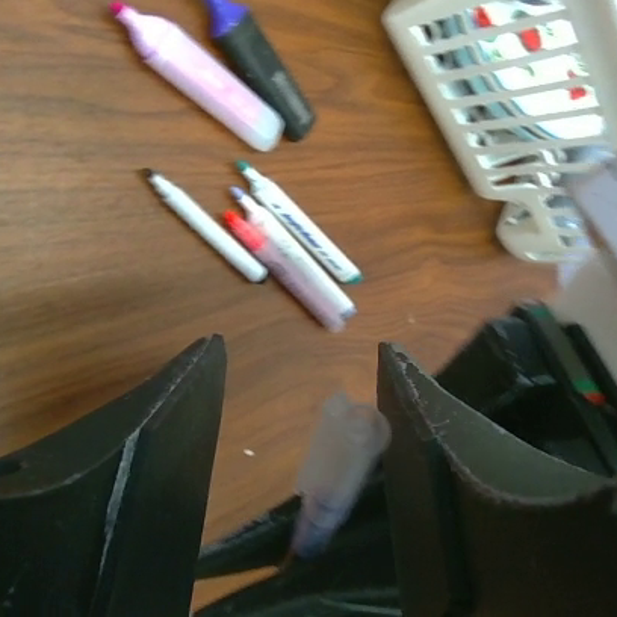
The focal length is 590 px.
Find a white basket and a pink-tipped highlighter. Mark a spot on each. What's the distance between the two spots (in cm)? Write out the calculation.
White basket: at (579, 34), depth ≈ 32.1 cm
Pink-tipped highlighter: at (162, 43), depth ≈ 26.9 cm
Gap in the image plane ≈ 21.5 cm
Depth gap = 32.1 - 26.9 = 5.2 cm
Distance = √(gap in the image plane² + depth gap²) = √(21.5² + 5.2²) = 22.1 cm
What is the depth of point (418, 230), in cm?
43.9
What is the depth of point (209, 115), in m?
0.303
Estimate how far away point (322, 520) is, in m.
0.165
